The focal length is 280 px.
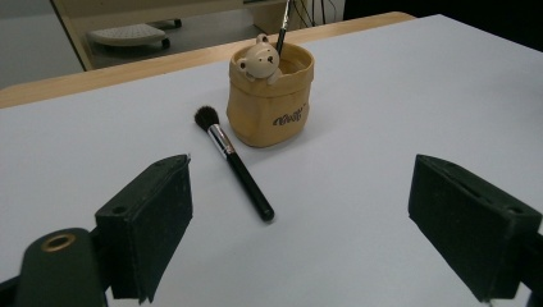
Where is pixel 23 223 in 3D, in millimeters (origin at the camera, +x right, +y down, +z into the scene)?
(-190, 53, 211)

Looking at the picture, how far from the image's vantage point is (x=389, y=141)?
0.295 meters

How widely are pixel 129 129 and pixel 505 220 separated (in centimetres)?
30.8

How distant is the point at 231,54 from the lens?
0.469 m

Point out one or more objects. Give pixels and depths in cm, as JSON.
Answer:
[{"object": "thin dark-handled brush", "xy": [283, 27], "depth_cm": 27.4}]

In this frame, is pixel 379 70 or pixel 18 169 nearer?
pixel 18 169

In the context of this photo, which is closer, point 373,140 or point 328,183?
point 328,183

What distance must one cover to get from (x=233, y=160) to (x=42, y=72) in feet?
4.269

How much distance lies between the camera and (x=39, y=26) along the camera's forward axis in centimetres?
103.9

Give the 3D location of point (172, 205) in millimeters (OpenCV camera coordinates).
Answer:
(-30, 15, 83)

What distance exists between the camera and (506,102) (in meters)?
0.360

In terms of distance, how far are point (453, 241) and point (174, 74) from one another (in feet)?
1.217

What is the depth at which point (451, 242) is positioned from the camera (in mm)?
79

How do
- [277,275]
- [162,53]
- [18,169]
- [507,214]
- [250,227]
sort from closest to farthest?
[507,214]
[277,275]
[250,227]
[18,169]
[162,53]

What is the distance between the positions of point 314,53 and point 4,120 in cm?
40.0

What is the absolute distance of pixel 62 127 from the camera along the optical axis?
29.1 centimetres

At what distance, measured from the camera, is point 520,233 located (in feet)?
0.203

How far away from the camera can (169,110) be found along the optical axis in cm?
31.8
